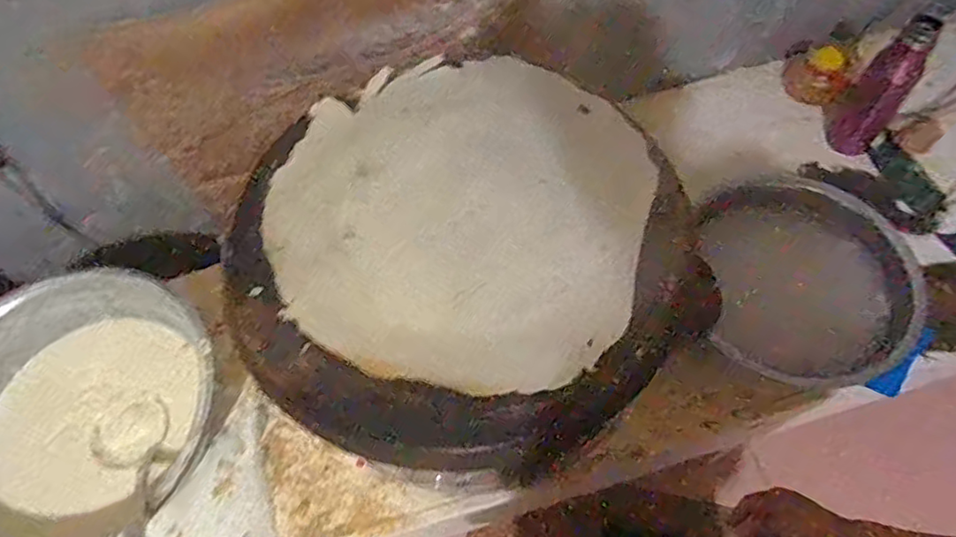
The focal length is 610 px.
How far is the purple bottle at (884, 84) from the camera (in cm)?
104.3
